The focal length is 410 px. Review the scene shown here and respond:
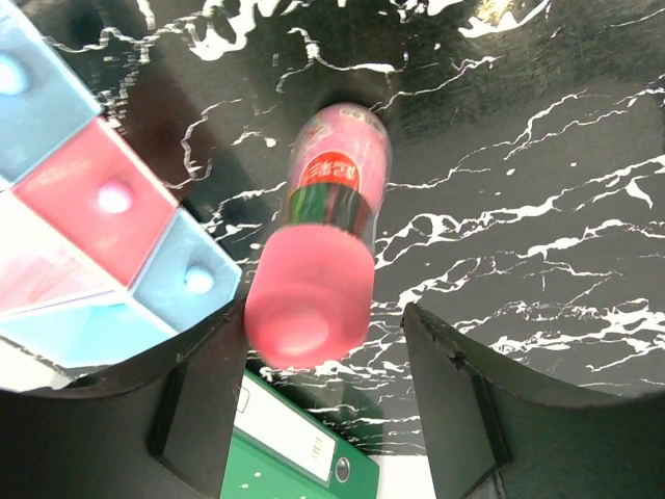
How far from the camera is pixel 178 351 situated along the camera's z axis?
90mm

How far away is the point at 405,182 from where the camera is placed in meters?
0.234

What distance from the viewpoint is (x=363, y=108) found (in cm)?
20.1

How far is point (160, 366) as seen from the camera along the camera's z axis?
0.081 metres

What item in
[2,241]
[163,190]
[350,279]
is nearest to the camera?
[350,279]

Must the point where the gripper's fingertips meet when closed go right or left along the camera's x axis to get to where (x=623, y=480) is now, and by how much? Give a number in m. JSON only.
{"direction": "right", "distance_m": 0.035}

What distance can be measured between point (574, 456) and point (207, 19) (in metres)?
0.212

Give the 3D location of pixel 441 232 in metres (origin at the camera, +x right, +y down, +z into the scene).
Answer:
(0.068, -0.013, 0.256)

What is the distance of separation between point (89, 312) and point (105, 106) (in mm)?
216

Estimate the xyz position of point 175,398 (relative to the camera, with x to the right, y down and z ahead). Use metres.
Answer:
(-0.030, 0.028, 0.077)

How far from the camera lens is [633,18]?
159mm

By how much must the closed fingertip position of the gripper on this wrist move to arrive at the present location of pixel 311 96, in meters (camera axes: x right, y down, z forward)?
(-0.010, -0.099, 0.057)

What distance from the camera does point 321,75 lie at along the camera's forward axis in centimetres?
19.7

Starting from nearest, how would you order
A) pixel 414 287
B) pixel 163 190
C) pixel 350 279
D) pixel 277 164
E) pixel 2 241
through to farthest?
pixel 350 279 → pixel 277 164 → pixel 163 190 → pixel 414 287 → pixel 2 241

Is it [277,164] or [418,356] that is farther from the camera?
[277,164]

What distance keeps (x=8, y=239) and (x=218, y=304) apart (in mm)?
191

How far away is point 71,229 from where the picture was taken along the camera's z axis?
0.678 ft

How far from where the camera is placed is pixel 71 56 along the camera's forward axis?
0.213 m

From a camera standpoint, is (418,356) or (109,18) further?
(109,18)

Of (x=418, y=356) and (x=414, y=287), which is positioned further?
(x=414, y=287)

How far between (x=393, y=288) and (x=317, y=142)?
155 millimetres

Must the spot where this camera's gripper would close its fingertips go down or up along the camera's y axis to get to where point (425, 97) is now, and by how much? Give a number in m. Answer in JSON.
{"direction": "up", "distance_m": 0.095}

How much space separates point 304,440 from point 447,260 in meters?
0.310

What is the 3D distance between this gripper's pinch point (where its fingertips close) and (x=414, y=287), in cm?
16.2

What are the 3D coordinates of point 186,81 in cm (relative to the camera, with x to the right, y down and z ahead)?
(-7.8, -9.1, 21.2)

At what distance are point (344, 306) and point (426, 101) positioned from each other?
123mm

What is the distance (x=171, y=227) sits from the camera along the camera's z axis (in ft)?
0.870
